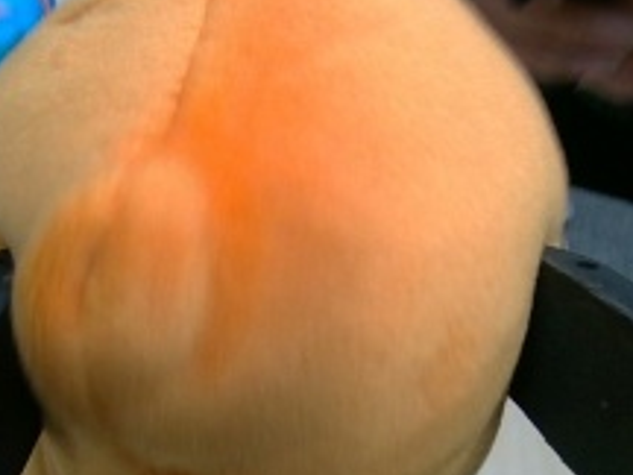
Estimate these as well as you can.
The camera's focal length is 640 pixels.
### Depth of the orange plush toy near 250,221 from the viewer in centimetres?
6.9

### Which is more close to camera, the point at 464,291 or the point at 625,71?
point at 464,291

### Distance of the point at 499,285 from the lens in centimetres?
8.0

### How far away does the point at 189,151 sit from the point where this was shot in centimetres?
7.1

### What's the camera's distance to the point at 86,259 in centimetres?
6.8

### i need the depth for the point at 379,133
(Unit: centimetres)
7.5

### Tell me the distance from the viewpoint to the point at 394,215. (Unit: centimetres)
7.2

